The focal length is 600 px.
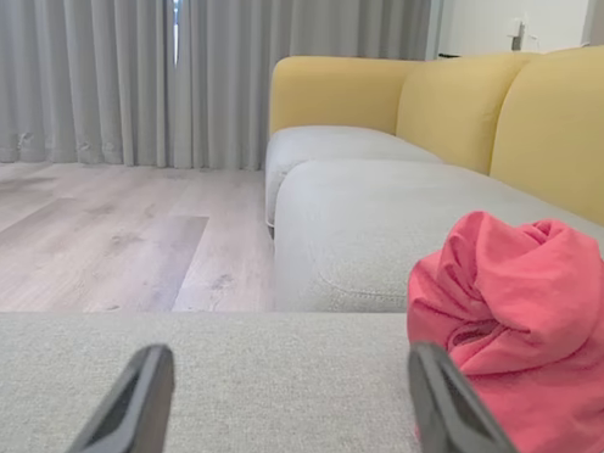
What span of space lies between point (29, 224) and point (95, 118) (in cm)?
166.3

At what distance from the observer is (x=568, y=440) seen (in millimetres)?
261

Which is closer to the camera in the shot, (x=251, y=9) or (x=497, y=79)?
(x=497, y=79)

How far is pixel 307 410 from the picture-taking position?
1.104 ft

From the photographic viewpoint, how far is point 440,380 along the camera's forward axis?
0.094 m

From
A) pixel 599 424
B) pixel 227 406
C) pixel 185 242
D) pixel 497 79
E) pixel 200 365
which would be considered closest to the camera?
pixel 599 424

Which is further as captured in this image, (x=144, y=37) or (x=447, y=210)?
(x=144, y=37)

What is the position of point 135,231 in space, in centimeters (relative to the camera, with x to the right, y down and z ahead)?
(-61.6, 2.2, 221.4)

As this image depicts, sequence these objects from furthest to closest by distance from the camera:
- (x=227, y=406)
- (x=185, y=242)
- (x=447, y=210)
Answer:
1. (x=185, y=242)
2. (x=447, y=210)
3. (x=227, y=406)

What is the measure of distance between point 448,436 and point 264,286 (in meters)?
1.645

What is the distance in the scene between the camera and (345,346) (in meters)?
0.429

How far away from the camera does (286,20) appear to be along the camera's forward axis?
146.09 inches

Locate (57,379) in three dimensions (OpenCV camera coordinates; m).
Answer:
(-0.156, 0.097, 0.367)

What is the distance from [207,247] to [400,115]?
1273 millimetres

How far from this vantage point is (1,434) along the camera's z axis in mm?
305

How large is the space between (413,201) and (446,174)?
41.3cm

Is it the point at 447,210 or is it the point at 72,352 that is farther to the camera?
the point at 447,210

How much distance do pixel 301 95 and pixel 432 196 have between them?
1952 millimetres

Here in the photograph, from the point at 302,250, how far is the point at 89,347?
518 mm

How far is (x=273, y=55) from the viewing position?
3748 mm

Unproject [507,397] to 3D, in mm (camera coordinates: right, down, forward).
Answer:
(98, 81, 277)

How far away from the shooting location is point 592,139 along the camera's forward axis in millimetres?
1239

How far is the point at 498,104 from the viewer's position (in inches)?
70.93
